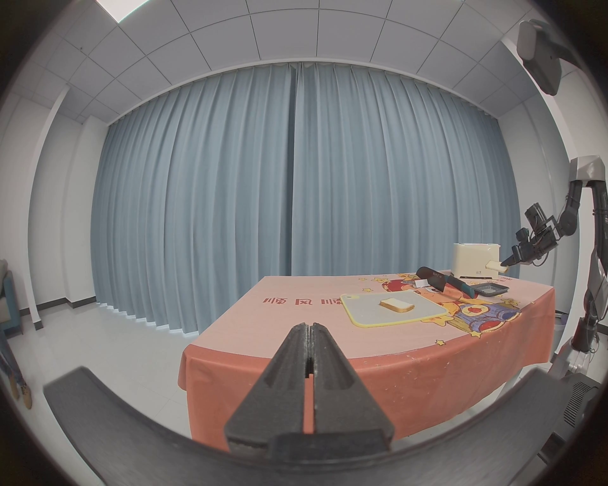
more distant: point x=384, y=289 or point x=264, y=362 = point x=384, y=289
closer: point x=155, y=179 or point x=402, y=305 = point x=402, y=305
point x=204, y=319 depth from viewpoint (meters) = 1.3
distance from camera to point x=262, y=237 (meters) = 1.3
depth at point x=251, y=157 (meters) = 1.3
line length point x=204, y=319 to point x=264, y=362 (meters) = 1.5
